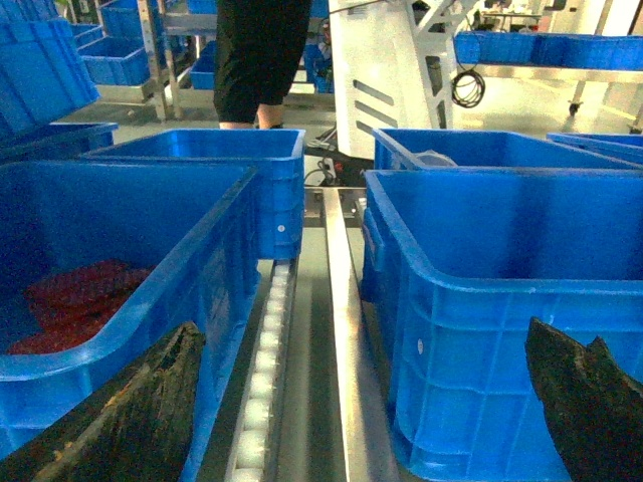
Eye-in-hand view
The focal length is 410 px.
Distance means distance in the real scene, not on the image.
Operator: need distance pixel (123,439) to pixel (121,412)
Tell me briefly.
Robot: The distance from pixel (123,439) to pixel (121,412) is 0.5 cm.
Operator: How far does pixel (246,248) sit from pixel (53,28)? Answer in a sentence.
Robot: The direct distance between pixel (53,28) and pixel (246,248) works out to 66.5 cm.
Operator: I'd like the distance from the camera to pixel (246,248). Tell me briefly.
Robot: The image puts pixel (246,248) at a depth of 49.6 cm.
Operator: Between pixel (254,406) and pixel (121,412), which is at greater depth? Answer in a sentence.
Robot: Of pixel (254,406) and pixel (121,412), the one with the larger depth is pixel (254,406).
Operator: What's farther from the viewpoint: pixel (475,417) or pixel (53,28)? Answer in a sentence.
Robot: Of pixel (475,417) and pixel (53,28), the camera is farther from pixel (53,28).
